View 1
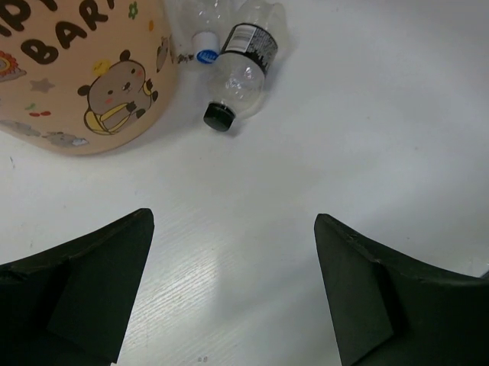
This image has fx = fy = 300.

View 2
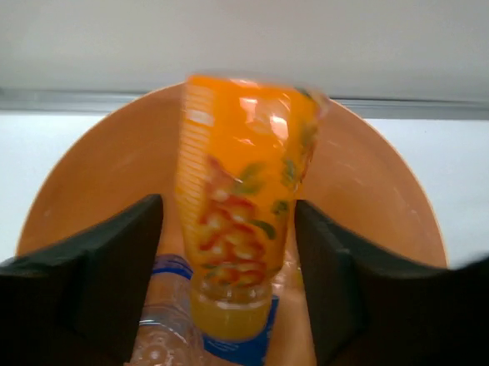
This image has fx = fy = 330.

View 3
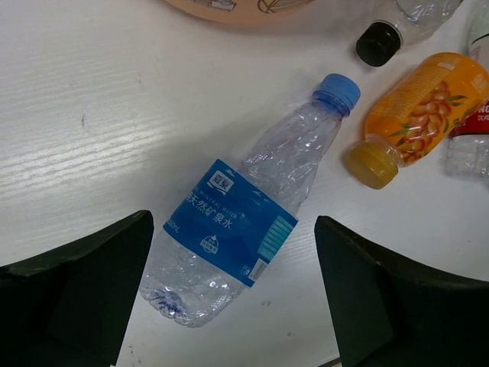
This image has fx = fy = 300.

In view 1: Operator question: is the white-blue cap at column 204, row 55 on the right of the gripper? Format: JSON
{"result": false}
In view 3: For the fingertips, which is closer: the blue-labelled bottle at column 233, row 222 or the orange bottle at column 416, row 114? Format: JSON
{"result": "blue-labelled bottle"}
